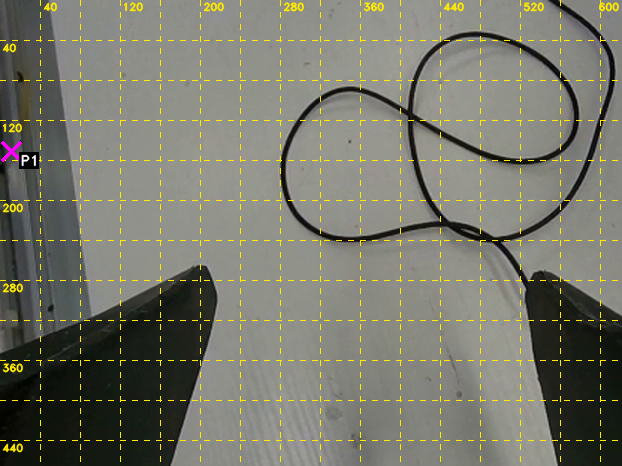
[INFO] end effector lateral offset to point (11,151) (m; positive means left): +0.202
